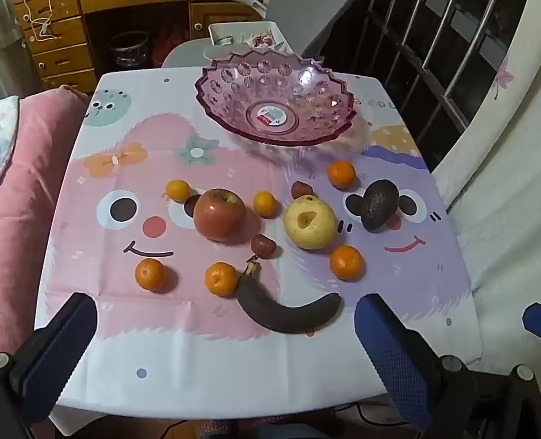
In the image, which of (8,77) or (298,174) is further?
(8,77)

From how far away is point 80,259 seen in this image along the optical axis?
0.36 metres

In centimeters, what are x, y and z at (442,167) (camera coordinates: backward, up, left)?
(-50.3, 9.1, -32.2)

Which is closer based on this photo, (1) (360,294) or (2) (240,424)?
(1) (360,294)

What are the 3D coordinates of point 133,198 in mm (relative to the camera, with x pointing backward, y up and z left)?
(-420, 30, 199)

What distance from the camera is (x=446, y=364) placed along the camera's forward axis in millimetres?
71

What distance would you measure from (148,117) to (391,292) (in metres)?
0.50

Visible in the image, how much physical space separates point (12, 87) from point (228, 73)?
1309 mm

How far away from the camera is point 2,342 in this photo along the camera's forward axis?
0.38 m

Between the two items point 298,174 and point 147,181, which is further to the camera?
point 298,174

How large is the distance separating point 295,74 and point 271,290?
0.42 metres

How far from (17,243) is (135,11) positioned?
146.8 cm

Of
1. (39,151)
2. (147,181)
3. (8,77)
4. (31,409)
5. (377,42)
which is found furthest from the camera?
(8,77)

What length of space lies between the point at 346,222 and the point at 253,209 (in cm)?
14.0

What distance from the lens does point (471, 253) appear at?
1.423 ft

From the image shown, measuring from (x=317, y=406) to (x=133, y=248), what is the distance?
31.4cm

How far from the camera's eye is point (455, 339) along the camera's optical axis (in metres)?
0.38

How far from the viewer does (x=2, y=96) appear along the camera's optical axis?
101.4 cm

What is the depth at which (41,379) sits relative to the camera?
0.06 m

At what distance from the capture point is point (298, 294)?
0.39 m

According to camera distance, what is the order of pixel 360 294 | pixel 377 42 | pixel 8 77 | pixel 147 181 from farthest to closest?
pixel 8 77, pixel 377 42, pixel 147 181, pixel 360 294

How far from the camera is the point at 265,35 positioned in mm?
957

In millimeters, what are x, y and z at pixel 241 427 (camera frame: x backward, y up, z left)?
(-812, -657, 64)
